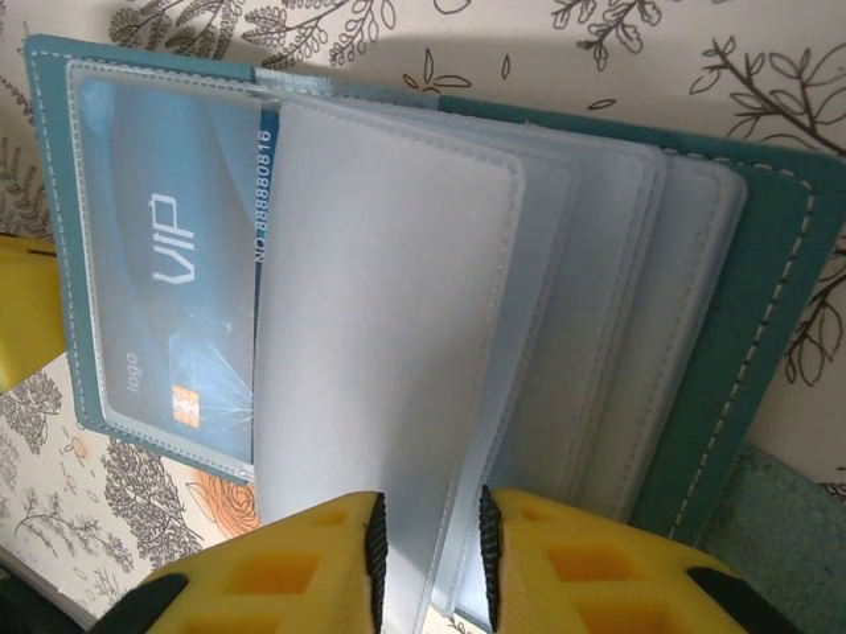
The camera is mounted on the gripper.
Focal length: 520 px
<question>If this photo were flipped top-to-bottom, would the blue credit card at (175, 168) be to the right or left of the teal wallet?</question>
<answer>left</answer>
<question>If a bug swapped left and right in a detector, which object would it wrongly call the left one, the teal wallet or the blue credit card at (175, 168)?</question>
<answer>the teal wallet</answer>
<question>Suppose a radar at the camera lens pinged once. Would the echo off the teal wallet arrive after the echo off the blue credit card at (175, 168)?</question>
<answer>no</answer>
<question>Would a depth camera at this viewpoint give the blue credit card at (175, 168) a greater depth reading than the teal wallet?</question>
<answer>yes</answer>
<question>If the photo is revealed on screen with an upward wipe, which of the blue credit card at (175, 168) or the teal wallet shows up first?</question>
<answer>the teal wallet</answer>
